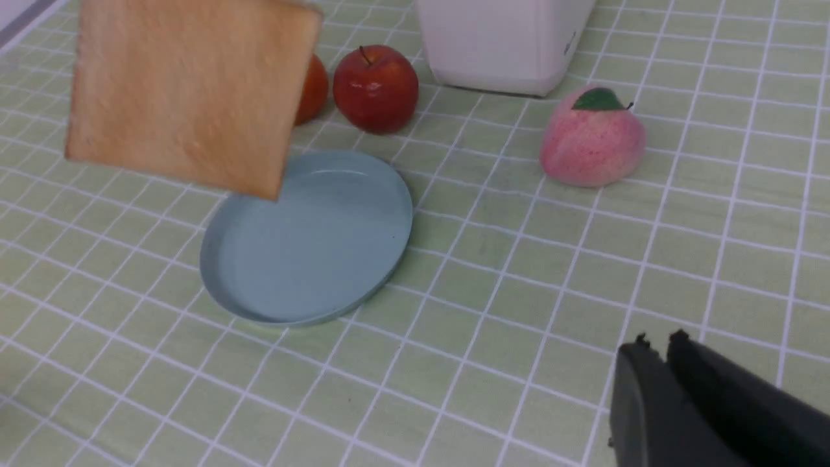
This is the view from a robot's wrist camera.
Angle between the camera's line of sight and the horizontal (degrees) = 50 deg
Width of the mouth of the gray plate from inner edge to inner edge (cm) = 17.5 cm
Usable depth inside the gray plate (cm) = 1.3 cm
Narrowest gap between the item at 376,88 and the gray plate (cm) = 2.3 cm
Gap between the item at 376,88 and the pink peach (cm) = 14.3 cm
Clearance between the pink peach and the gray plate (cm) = 11.3 cm
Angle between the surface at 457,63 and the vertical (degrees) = 2 deg
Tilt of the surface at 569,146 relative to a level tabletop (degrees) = 61 deg
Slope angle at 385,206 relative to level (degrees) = 7 deg
